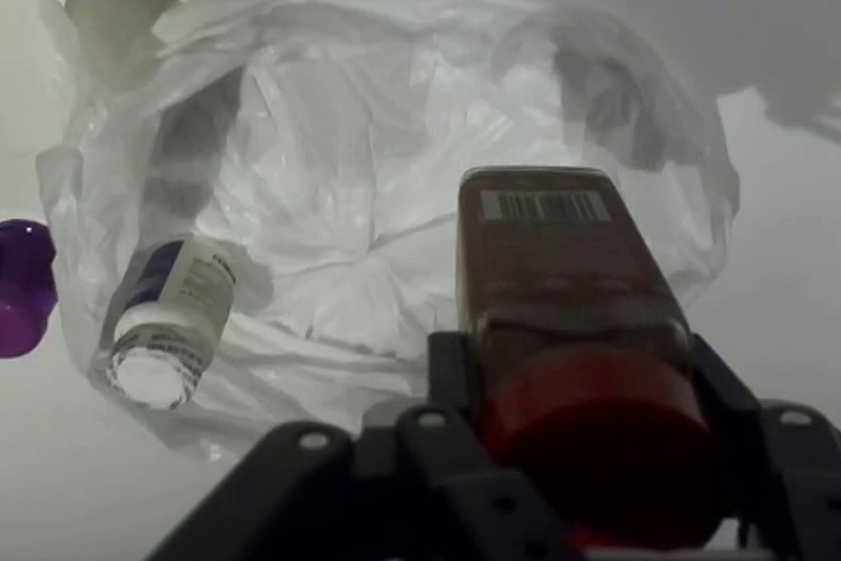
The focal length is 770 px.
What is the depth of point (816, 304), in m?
0.438
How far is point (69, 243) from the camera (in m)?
0.337
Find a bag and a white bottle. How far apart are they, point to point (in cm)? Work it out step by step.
Bag: at (332, 78), depth ≈ 32.8 cm
White bottle: at (173, 321), depth ≈ 34.2 cm
Offset in the image plane ≈ 12.6 cm
Depth offset = 34.2 − 32.8 = 1.4 cm
Distance = √(offset in the image plane² + depth offset²) = √(12.6² + 1.4²) = 12.7 cm
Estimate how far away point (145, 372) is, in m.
0.343
